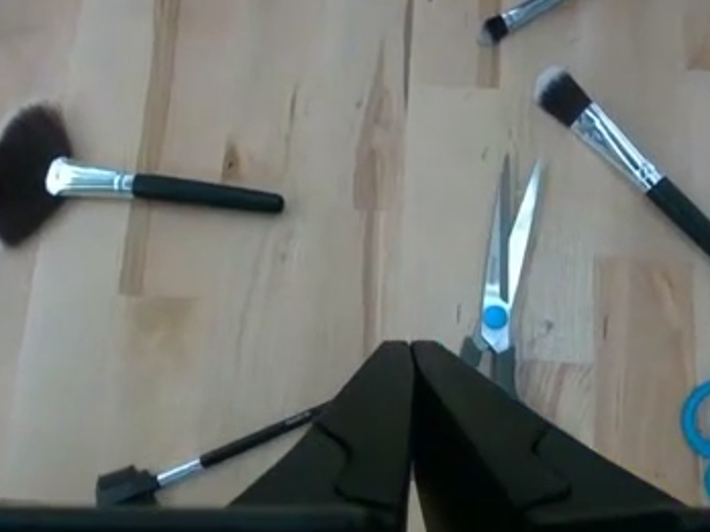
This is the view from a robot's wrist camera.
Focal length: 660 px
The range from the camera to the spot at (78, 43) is 34.0 centimeters.
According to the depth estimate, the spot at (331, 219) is 31.1 centimeters from the camera.
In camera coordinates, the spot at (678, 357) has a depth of 28.6 centimeters.
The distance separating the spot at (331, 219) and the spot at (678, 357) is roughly 16.5 centimeters.
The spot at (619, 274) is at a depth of 29.5 centimeters.
